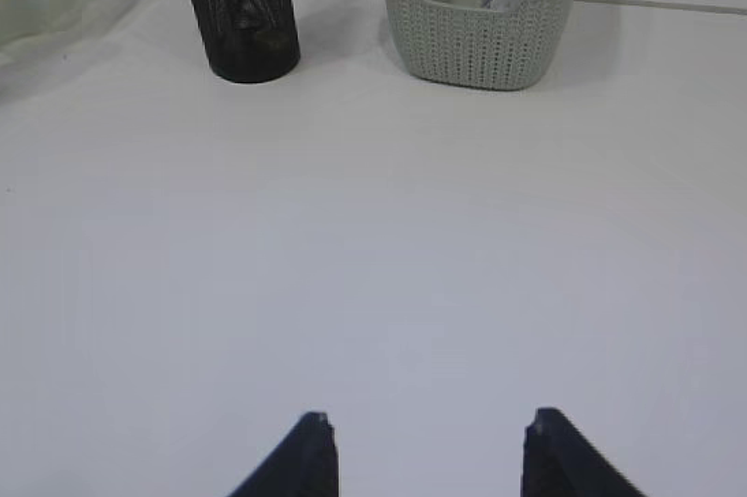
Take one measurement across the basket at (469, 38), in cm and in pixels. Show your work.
True span ≈ 13.7 cm
Edge pixels: (393, 38), (559, 38)
Apparent span = 559 − 393 = 166 px
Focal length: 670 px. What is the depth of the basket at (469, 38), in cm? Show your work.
Depth = focal length × true span ÷ apparent span = 670 × 13.7 ÷ 166 = 55.3 cm
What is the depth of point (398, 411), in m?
0.374
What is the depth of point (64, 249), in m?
0.450
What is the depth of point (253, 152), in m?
0.514
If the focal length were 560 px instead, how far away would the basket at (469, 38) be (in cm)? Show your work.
Depth = focal length × true span ÷ apparent span = 560 × 13.7 ÷ 166 = 46.2 cm
